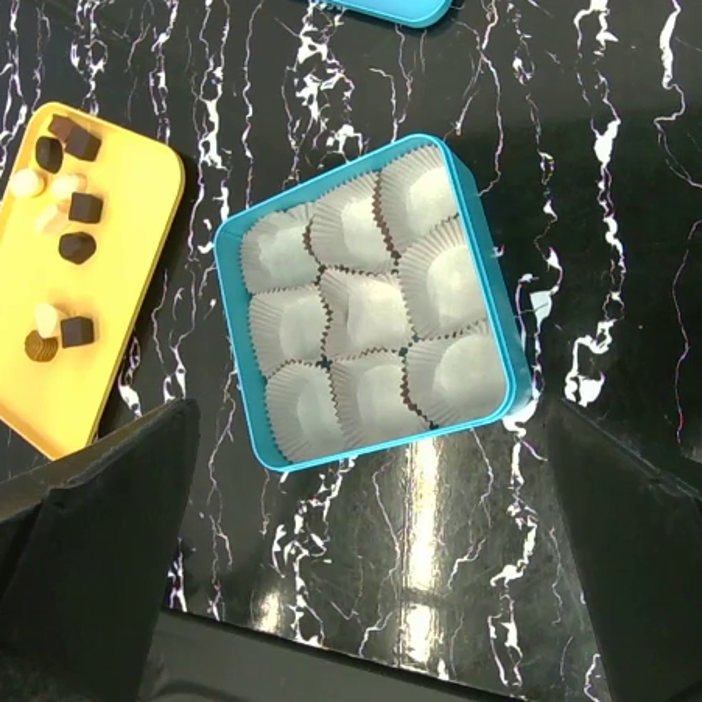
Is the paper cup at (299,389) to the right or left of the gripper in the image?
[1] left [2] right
1
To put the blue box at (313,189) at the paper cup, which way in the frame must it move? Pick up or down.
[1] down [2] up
1
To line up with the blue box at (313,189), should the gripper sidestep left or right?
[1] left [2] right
1
